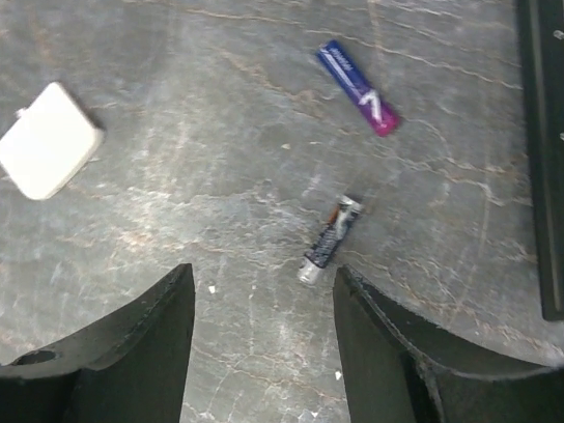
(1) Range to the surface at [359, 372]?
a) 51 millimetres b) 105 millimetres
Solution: b
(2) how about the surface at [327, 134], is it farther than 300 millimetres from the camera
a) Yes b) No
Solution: b
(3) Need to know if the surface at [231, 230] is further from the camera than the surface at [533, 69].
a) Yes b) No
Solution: a
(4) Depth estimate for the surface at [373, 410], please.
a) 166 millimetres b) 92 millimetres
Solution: b
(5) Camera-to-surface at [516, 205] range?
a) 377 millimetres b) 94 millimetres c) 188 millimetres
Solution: c
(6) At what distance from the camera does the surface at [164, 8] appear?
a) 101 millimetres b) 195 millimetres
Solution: b
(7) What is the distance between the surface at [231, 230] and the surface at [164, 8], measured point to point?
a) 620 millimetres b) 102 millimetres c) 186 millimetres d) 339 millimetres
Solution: b
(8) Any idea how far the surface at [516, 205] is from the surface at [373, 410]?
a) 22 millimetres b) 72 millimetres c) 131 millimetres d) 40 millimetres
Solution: c
